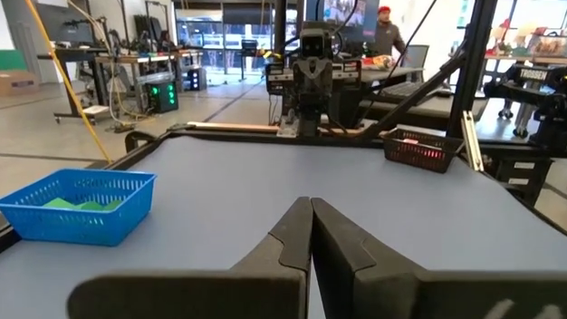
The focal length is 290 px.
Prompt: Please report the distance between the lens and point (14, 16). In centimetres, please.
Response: 483

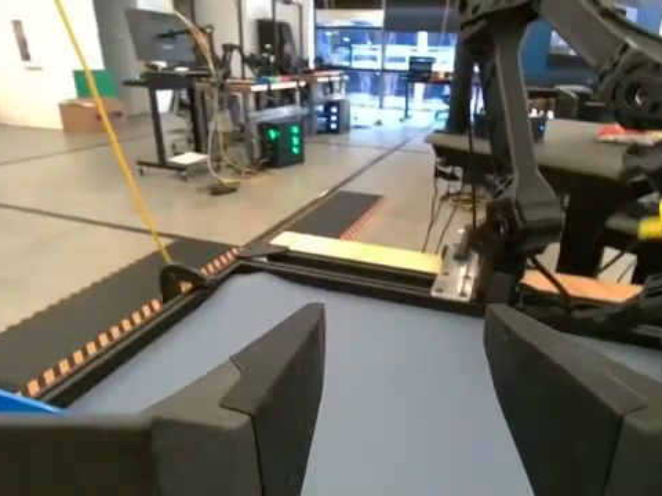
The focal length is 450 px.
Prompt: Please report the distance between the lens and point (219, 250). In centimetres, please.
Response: 291

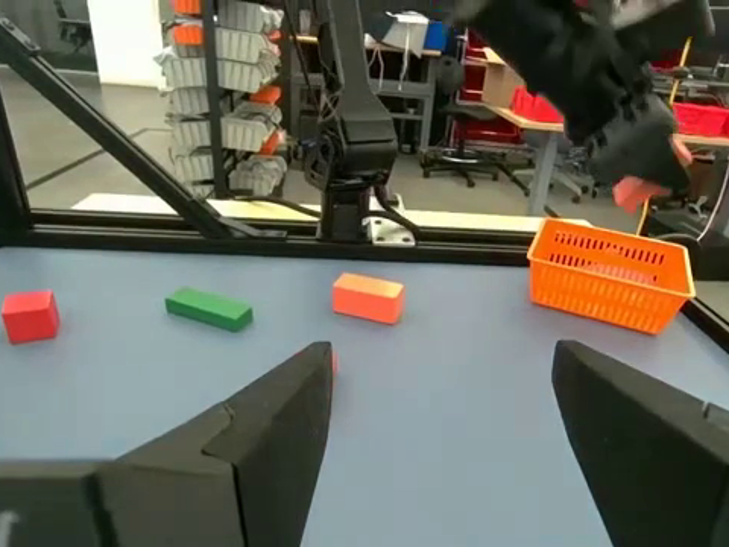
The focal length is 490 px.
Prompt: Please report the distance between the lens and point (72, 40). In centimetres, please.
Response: 477

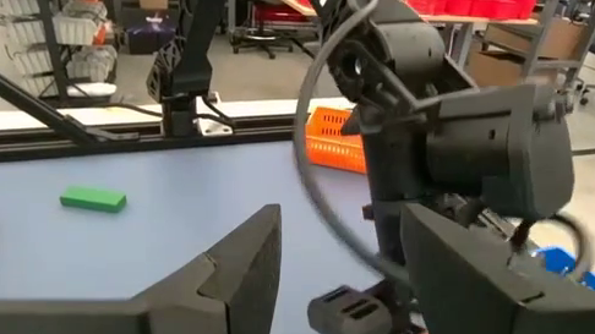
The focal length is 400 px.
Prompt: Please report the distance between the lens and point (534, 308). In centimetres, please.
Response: 5

